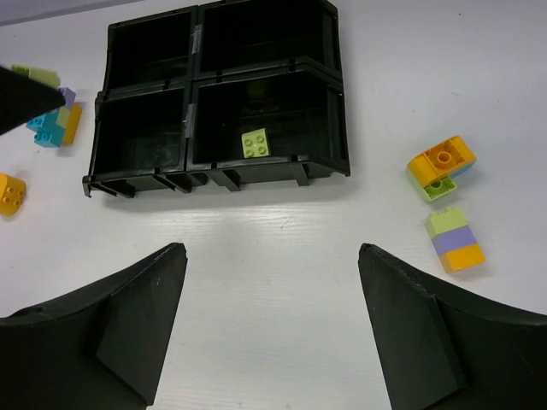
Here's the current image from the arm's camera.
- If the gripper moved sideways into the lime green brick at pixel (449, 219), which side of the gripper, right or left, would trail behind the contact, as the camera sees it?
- Left.
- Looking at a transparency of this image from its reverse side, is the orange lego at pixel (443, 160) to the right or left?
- Left.
